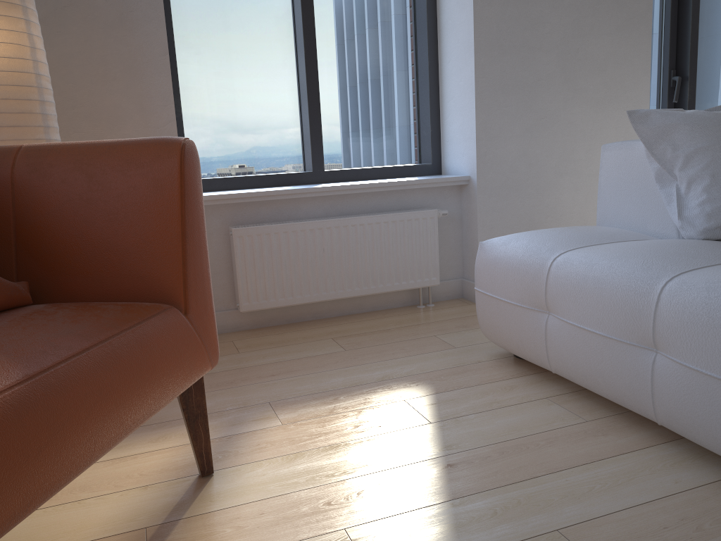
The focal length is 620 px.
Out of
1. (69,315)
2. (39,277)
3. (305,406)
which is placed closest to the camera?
(69,315)

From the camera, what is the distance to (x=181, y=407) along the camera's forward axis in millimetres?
1440

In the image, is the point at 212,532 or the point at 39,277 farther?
the point at 39,277

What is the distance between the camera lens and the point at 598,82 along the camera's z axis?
9.88 ft

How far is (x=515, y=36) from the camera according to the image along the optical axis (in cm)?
282

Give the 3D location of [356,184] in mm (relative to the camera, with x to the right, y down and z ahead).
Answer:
(-17, -377, 2730)

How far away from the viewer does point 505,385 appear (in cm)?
195

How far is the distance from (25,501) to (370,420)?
1.02 m

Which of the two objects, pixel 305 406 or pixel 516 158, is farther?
pixel 516 158

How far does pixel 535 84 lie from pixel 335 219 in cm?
114

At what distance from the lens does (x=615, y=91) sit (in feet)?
10.0

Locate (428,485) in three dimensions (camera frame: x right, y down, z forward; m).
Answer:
(0.15, 0.48, 1.40)

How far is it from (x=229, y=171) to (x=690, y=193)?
193cm

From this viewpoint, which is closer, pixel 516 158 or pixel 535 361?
pixel 535 361

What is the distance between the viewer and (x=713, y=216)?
1.83 meters

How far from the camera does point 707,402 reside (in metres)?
1.35

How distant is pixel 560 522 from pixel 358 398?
2.61 feet

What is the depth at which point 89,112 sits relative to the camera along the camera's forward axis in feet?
7.44

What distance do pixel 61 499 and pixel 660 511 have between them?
4.25ft

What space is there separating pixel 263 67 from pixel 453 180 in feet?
3.38

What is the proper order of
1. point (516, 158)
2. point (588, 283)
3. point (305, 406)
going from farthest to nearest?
point (516, 158), point (305, 406), point (588, 283)

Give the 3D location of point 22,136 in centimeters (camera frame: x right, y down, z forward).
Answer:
(-93, -37, 172)

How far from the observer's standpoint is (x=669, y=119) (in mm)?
1965
